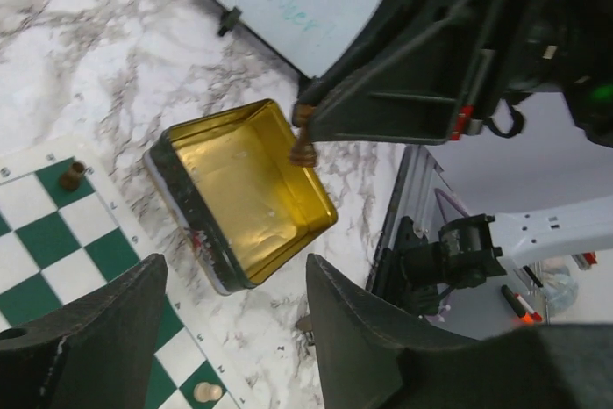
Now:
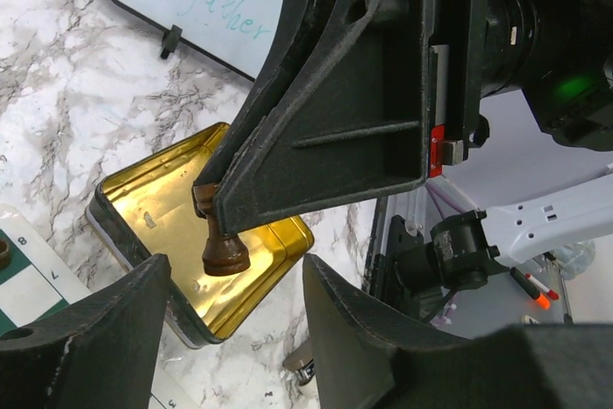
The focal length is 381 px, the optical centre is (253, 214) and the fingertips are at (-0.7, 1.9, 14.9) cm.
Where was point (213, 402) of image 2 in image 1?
[234, 344]
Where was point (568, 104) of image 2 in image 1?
[600, 103]
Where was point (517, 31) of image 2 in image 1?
[555, 48]
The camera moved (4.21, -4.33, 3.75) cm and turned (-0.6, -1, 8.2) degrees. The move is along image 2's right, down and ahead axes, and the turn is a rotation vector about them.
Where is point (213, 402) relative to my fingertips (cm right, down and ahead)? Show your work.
Same point in image 1: (234, 344)
Lens distortion: small
Corrected for the turn = (234, 344) rotated by (0.6, 1, -8.2) degrees = (259, 340)
Disparity in y = 340 − 402 = -62 px
Pixels from centre = 340 − 214 = 126 px
Depth = (focal length × move down − pixels from centre × move ahead) ÷ disparity = (381 × (-4.33) − 126 × 3.75) ÷ (-62) = (-1649.73 − 472.5) ÷ (-62) = -2122.23 ÷ (-62) = 34.2 cm
Right of the camera = (x − centre x) × depth ÷ focal length = (213 − 253) × 34.2 ÷ 381 = -3.6 cm
Down from the camera = (y − centre y) × depth ÷ focal length = (402 − 214) × 34.2 ÷ 381 = 16.9 cm
Offset = (right, down, depth) − fingertips = (-3.6, 16.9, 34.2) − (-0.7, 1.9, 14.9) = (-2.9, 15.0, 19.3) cm
Between the fingers? no
